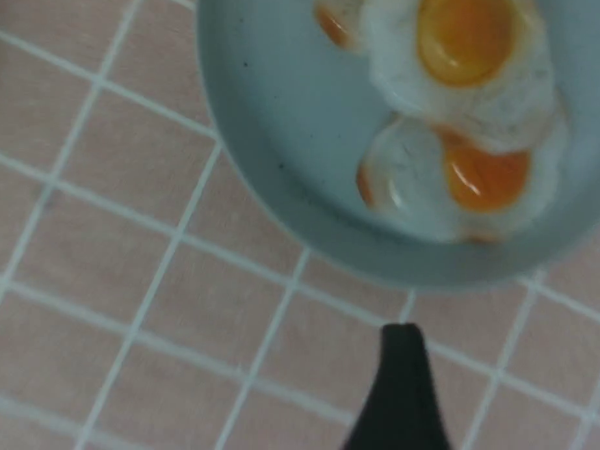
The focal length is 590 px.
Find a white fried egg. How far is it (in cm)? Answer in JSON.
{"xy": [454, 39], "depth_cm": 22.3}
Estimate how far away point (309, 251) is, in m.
0.23
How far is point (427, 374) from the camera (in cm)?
9.5
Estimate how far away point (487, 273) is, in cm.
22.8
